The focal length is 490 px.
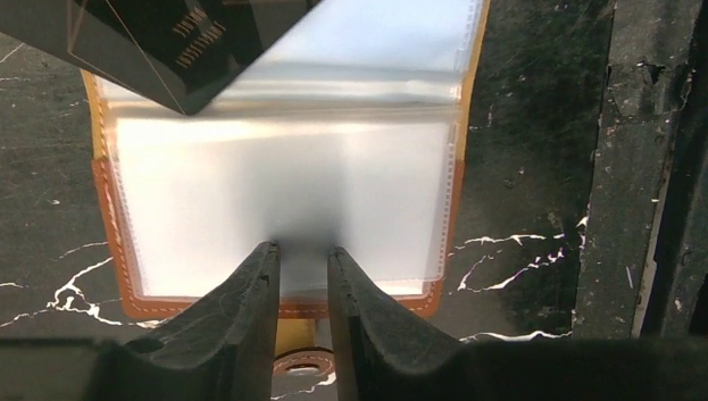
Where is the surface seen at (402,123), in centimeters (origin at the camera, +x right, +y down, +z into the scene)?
(1.3, -2.1, 13.5)

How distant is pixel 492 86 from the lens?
14.0 cm

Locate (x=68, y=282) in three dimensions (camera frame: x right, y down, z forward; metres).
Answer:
(-0.094, 0.027, 0.154)

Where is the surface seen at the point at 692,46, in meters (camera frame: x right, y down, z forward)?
(0.096, -0.044, 0.148)

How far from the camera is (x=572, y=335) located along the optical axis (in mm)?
188

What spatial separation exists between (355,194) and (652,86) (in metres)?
0.09

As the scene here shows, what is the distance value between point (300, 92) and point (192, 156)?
35 millimetres

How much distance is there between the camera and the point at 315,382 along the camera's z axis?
0.599 feet

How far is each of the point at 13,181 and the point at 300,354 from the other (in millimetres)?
106

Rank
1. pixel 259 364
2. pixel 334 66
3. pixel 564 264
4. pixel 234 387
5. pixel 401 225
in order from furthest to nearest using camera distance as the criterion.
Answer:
1. pixel 564 264
2. pixel 401 225
3. pixel 334 66
4. pixel 259 364
5. pixel 234 387

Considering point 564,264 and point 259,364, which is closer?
point 259,364

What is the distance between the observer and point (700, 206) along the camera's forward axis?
17.0 centimetres

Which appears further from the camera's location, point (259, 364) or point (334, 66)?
point (334, 66)

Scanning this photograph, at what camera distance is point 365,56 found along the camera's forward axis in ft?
0.41

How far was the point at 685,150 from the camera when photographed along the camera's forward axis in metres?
0.16

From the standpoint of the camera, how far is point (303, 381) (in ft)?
0.60

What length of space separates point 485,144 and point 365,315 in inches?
3.07

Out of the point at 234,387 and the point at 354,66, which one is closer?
the point at 234,387

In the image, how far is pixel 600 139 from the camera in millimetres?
155

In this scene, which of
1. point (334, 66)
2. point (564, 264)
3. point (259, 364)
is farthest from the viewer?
point (564, 264)

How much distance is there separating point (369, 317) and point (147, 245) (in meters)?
0.09

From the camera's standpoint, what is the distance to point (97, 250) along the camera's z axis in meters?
0.15

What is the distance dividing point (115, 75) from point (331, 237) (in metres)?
0.07
